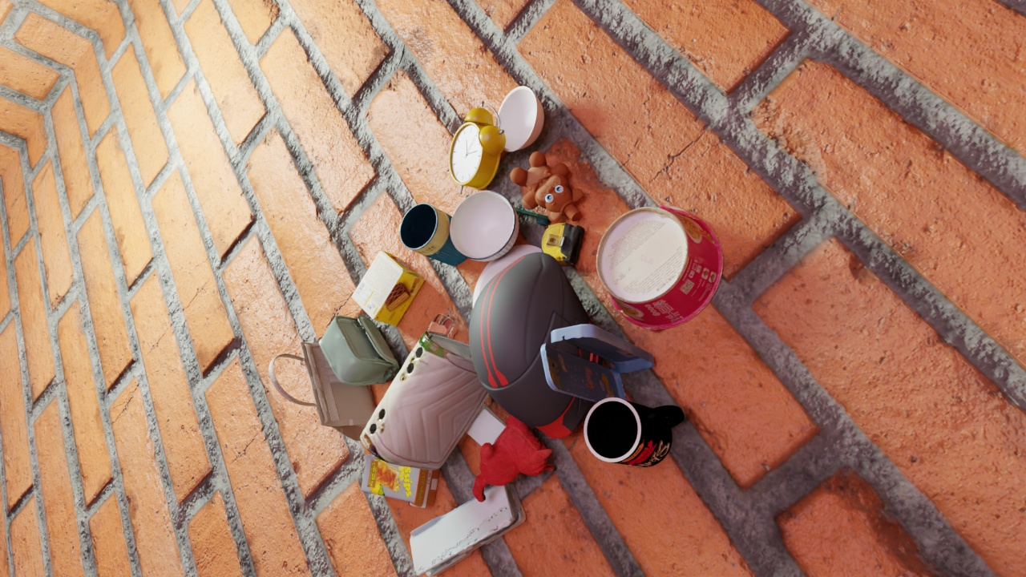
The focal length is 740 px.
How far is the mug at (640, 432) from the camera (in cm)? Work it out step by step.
Edges: (584, 427), (672, 439)
True span: about 11.7 cm
Span in pixels = sqrt((672 - 584)^2 + (439 - 427)^2) = 89 px
Depth = focal length * true span / span in pixels = 740 * 11.7 / 89 = 97.3 cm
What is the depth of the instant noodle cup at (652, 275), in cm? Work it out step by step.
Edges: (596, 264), (723, 264)
True span: about 17.8 cm
Span in pixels = 723 - 596 = 127 px
Depth = focal length * true span / span in pixels = 740 * 17.8 / 127 = 103.7 cm
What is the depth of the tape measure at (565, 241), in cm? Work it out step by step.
Edges: (541, 242), (582, 242)
True span: about 6.4 cm
Span in pixels = 582 - 541 = 41 px
Depth = focal length * true span / span in pixels = 740 * 6.4 / 41 = 115.5 cm
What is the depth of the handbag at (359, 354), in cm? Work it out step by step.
Edges: (337, 315), (376, 384)
True span: about 14.0 cm
Span in pixels = sqrt((376 - 337)^2 + (384 - 315)^2) = 79 px
Depth = focal length * true span / span in pixels = 740 * 14.0 / 79 = 131.1 cm
